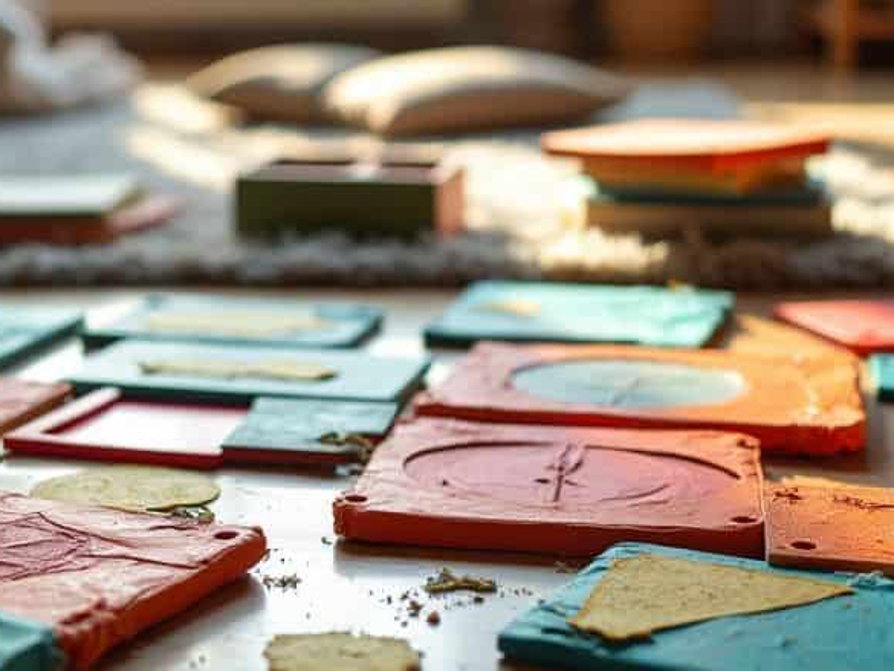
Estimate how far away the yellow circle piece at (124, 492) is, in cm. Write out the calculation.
Opposite edges: (36, 483), (220, 492)
Actual size ≈ 11.3 cm
Size in the image = √((220 - 36)² + (492 - 483)²) = 184 px
Focal length ≈ 1800 px
Distance from the camera = focal length × actual size / size in the image = 1800 × 11.3 / 184 = 110.5 cm
